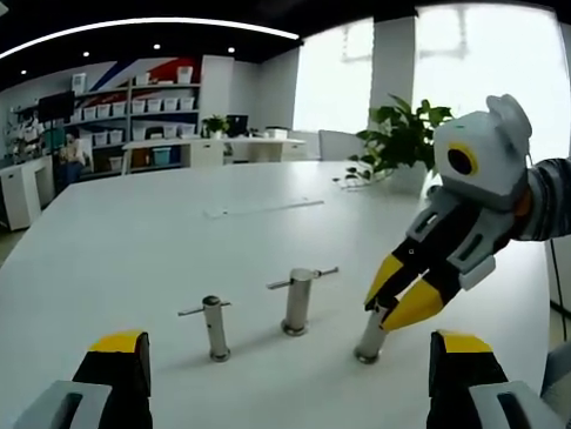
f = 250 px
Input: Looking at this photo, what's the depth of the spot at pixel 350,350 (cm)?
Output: 19.8 cm
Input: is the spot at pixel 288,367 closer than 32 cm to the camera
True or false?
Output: true
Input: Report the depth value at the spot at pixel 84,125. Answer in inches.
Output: 139.1 in
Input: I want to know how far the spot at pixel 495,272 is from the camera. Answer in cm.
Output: 33.1 cm
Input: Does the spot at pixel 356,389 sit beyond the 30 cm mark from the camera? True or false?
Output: false
